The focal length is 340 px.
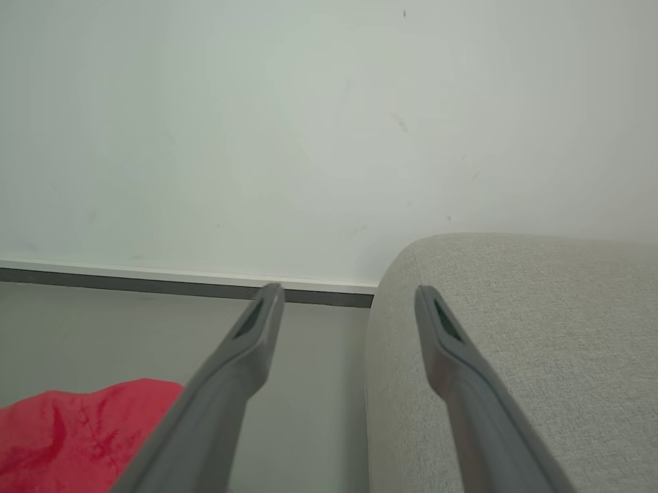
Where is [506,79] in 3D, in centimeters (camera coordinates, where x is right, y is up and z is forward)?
(30.1, 28.7, 56.2)

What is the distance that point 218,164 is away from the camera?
2.231 feet

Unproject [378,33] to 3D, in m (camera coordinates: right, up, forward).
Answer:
(0.079, 0.342, 0.552)

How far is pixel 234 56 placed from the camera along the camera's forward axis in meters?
0.59

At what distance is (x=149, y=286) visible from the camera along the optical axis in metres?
0.83

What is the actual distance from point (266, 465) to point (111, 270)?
597mm

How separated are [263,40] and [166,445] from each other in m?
0.64

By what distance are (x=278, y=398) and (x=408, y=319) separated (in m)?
0.37

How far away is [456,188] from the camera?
66.2cm

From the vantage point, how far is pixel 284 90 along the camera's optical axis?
60.5cm

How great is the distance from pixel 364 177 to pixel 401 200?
91 mm

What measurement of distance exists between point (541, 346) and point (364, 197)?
48.1cm

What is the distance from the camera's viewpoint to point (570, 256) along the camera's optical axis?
36.1 cm

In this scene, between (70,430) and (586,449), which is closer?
(586,449)

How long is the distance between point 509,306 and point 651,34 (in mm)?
578

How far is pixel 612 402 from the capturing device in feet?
0.67

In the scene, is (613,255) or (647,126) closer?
(613,255)

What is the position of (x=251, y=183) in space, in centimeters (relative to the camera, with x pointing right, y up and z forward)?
(-15.4, 12.6, 69.3)

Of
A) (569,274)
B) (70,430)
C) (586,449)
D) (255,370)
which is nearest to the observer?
(255,370)

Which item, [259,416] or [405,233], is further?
[405,233]

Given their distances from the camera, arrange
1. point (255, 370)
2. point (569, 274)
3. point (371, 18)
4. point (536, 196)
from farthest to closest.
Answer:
point (536, 196)
point (371, 18)
point (569, 274)
point (255, 370)

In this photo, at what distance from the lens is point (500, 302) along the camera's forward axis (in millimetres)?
306

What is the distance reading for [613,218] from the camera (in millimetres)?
660
